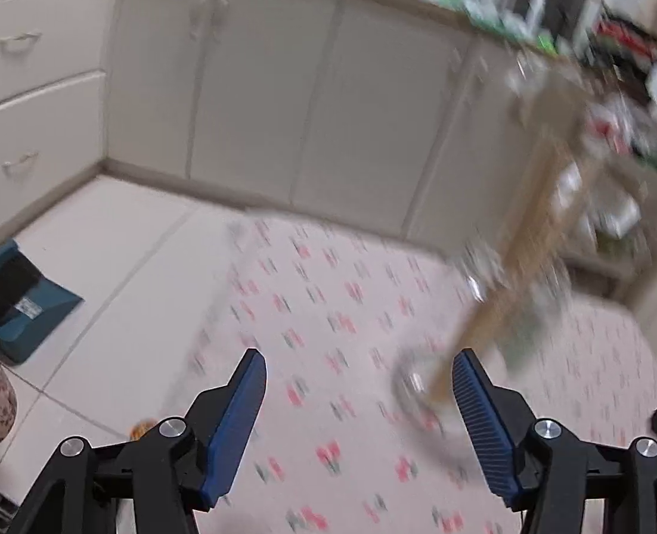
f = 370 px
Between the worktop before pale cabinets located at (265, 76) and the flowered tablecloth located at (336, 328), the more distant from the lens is the worktop before pale cabinets.
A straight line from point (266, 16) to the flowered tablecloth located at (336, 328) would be 0.94 meters long.
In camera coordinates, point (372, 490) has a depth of 0.17 meters.
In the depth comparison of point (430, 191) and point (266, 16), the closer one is point (266, 16).
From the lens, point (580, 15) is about 1.09 meters away.
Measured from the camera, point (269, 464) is 0.17 meters away.
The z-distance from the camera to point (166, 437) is 0.07 meters.
